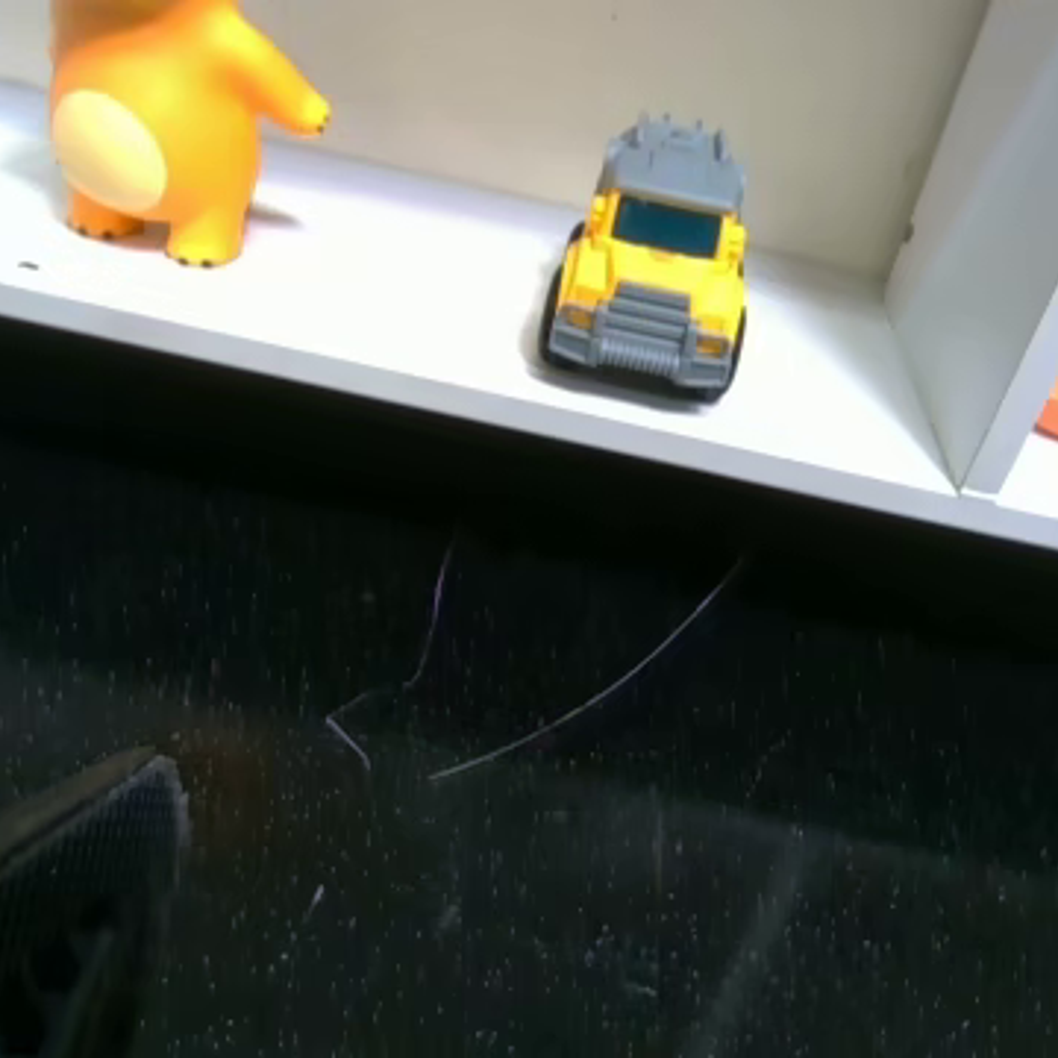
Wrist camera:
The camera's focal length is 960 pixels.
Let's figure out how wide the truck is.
0.053 m

